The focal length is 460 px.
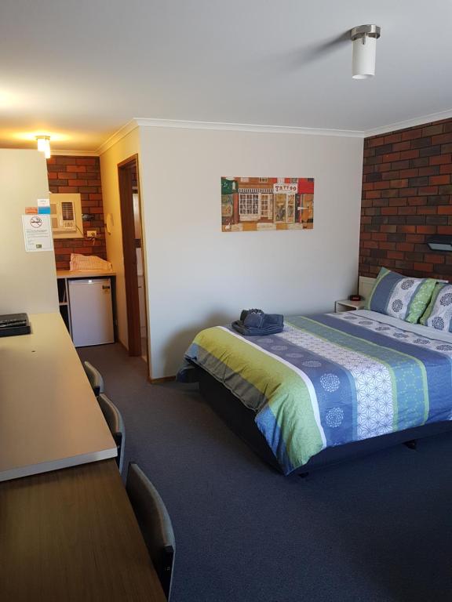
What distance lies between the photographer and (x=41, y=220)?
10.8 feet

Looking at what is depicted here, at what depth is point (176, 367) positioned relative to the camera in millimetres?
4500

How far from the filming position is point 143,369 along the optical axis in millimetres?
4793

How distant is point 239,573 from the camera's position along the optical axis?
2.11 m

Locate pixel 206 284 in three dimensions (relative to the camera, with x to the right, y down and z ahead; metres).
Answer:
(-0.18, -0.15, 4.44)

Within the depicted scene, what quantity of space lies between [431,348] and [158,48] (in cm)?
257

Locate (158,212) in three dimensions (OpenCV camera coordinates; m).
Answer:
(-0.60, -0.79, 4.13)

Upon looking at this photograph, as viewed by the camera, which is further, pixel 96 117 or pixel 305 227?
pixel 305 227

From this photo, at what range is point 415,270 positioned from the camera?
4.38 metres

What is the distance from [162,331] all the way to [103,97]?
2074mm

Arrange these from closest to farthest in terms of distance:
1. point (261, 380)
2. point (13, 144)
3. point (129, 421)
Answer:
point (261, 380) → point (129, 421) → point (13, 144)

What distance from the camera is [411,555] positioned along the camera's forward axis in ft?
7.27

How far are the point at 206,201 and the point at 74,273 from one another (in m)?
2.00

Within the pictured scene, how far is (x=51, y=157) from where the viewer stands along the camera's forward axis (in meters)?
5.65

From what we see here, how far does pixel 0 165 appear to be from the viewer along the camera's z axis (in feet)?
10.3

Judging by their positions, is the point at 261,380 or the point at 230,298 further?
the point at 230,298

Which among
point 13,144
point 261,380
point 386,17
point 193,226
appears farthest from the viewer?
point 13,144

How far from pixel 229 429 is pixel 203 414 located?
0.35m

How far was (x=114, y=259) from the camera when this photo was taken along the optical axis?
5488 millimetres

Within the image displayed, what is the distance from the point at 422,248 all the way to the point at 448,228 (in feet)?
1.07

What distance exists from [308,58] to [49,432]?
2.19m

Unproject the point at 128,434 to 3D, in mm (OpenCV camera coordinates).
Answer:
(-726, 995, 3432)

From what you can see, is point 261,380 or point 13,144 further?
point 13,144
